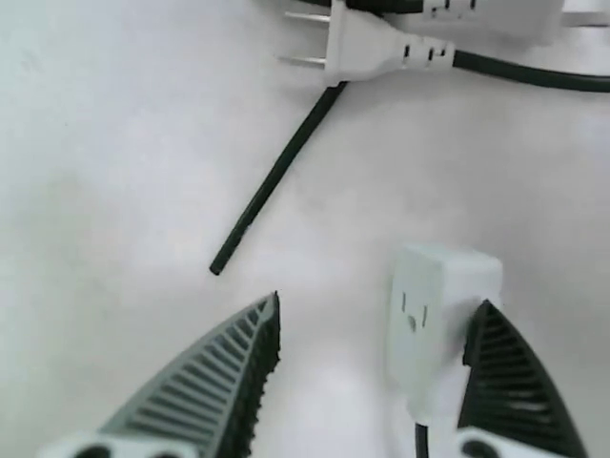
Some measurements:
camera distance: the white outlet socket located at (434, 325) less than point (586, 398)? yep
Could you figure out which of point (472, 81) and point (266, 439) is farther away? point (266, 439)
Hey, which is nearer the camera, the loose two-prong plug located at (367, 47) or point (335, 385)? the loose two-prong plug located at (367, 47)
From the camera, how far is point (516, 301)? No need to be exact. 14 centimeters
